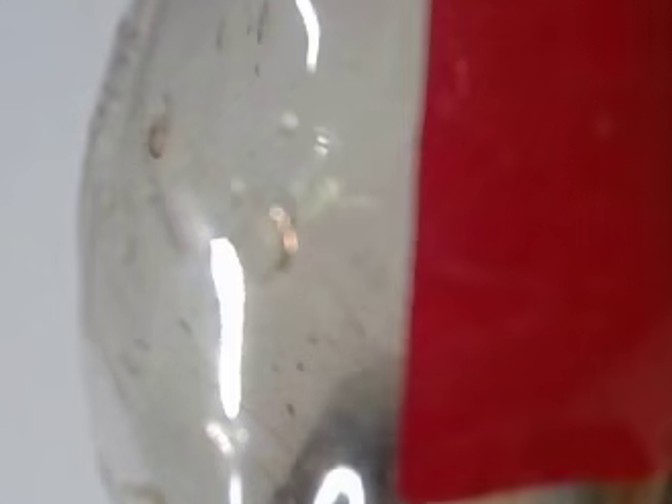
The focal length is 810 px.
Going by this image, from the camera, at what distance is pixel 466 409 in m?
0.14

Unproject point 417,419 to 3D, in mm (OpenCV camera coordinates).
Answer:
(15, 31, 145)

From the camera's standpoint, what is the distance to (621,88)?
0.15m

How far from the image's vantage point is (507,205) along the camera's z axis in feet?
0.49

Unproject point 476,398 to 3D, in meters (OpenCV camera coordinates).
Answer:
(0.026, 0.027, 0.144)

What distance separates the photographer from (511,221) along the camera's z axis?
14.8 centimetres

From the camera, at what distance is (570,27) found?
15.5 centimetres

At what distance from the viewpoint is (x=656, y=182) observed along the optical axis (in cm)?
14.8

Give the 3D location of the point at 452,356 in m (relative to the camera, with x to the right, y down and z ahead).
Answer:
(0.021, 0.019, 0.147)

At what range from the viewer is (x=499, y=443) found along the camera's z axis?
14.2 cm

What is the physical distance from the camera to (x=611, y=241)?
0.14m

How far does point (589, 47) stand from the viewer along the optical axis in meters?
0.15
